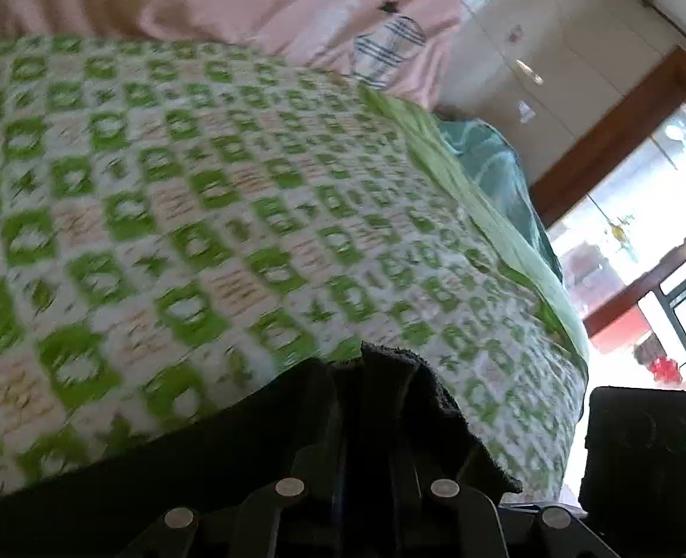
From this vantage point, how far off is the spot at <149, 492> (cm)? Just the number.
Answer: 11.9
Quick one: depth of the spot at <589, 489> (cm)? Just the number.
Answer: 15.1
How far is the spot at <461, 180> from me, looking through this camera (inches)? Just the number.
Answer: 28.0
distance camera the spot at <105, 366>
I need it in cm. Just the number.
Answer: 15.8
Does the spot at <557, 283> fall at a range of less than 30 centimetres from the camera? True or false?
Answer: false
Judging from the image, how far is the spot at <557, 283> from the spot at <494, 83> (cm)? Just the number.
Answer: 116.9
